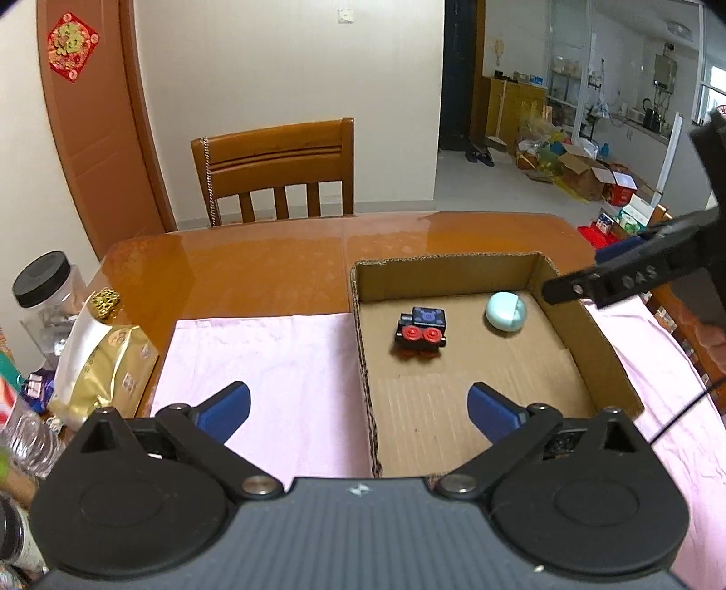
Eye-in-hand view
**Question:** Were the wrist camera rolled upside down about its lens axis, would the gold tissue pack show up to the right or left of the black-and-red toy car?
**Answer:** Right.

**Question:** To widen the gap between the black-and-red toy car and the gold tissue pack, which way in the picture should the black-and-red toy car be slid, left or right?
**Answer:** Right.

